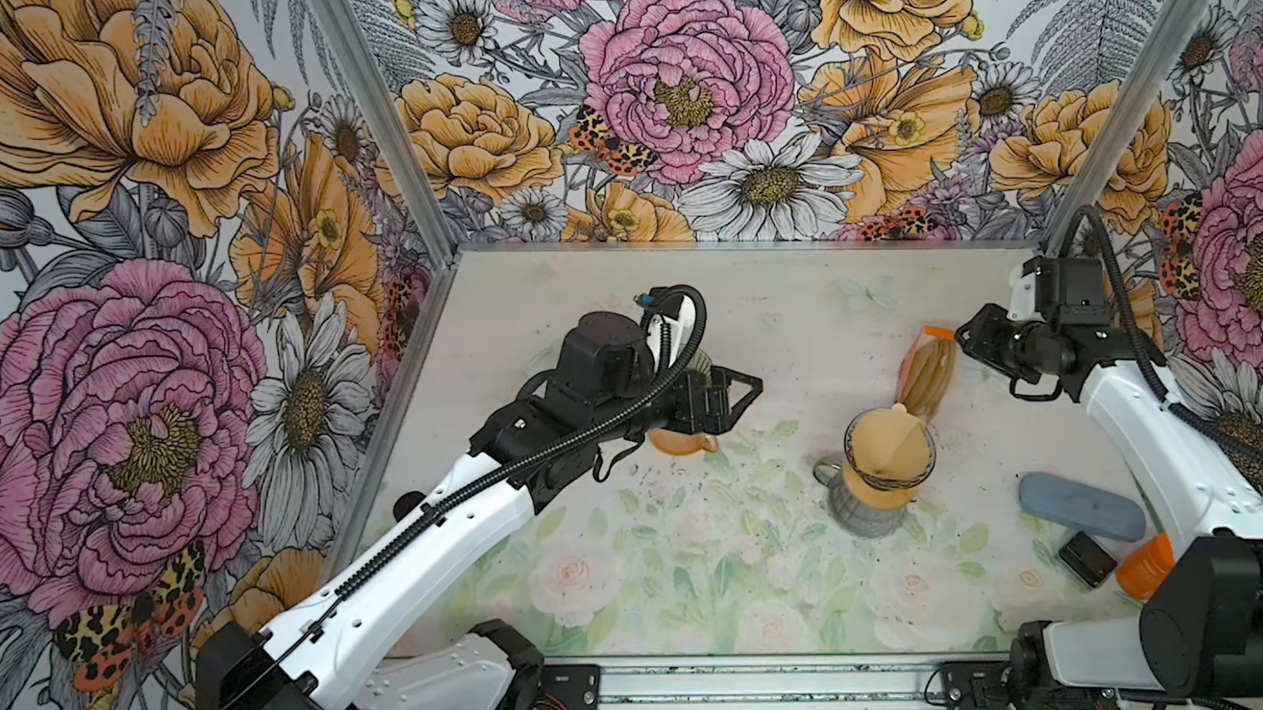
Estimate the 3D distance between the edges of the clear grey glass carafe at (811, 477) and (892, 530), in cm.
12.7
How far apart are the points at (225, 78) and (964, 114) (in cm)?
103.6
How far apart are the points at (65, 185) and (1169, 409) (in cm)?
95.0
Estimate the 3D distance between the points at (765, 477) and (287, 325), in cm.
67.7
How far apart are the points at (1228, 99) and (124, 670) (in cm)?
141.0
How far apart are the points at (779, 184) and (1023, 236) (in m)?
0.52
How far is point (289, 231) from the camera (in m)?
0.84
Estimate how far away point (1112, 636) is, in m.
0.56
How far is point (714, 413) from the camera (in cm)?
63.5
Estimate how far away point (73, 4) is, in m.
0.56
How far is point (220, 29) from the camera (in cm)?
72.8
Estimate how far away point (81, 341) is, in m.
0.56
